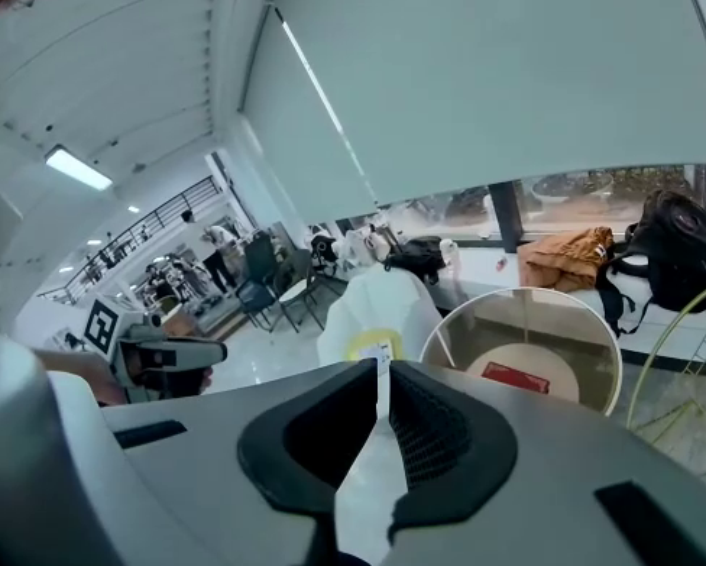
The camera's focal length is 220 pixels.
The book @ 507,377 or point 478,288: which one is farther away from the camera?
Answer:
point 478,288
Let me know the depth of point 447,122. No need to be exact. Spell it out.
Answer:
seven hundred fifteen millimetres
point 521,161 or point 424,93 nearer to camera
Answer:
point 521,161
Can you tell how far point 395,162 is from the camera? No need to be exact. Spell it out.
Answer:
one thousand ninety-four millimetres
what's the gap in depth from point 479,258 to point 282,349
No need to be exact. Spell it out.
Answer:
one thousand one hundred forty-one millimetres
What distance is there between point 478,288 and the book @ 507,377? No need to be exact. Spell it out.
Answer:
five hundred ninety-two millimetres
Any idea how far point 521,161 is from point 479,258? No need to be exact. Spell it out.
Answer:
five hundred sixty-five millimetres
